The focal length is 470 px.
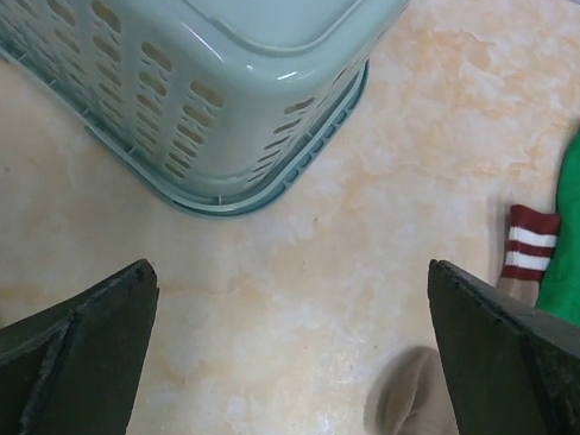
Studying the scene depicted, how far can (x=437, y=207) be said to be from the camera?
1.195 ft

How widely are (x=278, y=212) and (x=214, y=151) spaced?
0.12m

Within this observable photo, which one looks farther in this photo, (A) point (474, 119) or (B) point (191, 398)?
(A) point (474, 119)

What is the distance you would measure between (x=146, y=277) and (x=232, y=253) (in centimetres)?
17.6

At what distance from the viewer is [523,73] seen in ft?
1.32

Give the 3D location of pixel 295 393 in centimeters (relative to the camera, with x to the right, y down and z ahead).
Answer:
(0.4, 12.1, 31.8)

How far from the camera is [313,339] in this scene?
0.33 m

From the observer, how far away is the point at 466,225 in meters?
0.37

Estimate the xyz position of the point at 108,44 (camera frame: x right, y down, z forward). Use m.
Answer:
(-0.074, -0.070, 0.187)

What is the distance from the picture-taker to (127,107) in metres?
0.23

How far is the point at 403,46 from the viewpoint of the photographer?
0.37 m

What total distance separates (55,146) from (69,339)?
0.23 metres

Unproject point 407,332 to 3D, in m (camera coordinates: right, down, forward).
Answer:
(0.087, 0.085, 0.346)

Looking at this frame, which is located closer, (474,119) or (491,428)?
(491,428)

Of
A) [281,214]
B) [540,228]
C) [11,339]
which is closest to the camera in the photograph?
[11,339]

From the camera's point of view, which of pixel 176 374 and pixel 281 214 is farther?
pixel 281 214

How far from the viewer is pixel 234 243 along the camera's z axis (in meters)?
0.32

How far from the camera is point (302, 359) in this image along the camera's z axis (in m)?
0.32

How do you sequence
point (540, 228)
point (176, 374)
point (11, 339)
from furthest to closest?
point (540, 228) > point (176, 374) > point (11, 339)

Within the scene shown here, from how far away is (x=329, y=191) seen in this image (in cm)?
34.0

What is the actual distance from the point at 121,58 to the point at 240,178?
0.318 ft

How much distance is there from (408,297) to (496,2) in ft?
0.89

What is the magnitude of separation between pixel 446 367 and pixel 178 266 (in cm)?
21.0
